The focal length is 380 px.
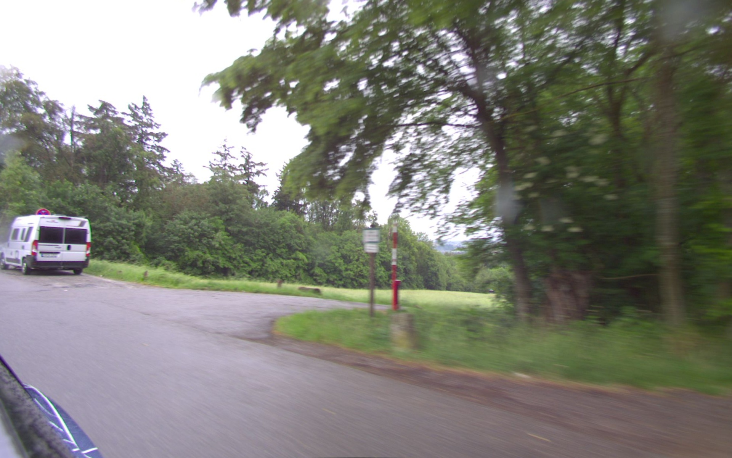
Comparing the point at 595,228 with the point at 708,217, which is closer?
the point at 708,217

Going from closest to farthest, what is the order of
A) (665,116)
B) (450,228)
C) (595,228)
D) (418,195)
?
(665,116)
(595,228)
(418,195)
(450,228)

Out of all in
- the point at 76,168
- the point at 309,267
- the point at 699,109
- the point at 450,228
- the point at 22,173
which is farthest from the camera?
the point at 309,267

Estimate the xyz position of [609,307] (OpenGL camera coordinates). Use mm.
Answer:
(5349, -1674, -8183)

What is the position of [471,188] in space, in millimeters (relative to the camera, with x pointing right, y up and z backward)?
(4649, 1583, -15958)

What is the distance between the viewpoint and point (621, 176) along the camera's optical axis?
9.75 m

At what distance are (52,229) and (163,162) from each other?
206 feet

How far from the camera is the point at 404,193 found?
34.6ft

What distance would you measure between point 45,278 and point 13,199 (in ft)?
94.7

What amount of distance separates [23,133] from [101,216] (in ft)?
47.2

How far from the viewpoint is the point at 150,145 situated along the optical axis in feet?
205

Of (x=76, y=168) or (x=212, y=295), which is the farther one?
(x=76, y=168)

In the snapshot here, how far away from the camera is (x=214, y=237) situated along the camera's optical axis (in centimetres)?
6093

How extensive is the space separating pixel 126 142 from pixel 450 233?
61840 millimetres

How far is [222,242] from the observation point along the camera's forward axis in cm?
6234

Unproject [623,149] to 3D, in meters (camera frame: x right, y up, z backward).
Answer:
(5.64, 1.63, -8.16)

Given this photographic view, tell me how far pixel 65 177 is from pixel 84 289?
157 feet

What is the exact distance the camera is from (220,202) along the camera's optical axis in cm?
7323

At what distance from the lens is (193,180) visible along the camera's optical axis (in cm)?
6384

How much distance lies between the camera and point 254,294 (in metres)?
13.7

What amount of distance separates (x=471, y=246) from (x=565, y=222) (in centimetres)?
750

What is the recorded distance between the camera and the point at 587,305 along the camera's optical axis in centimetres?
747

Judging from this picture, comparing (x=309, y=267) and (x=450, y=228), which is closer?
(x=450, y=228)
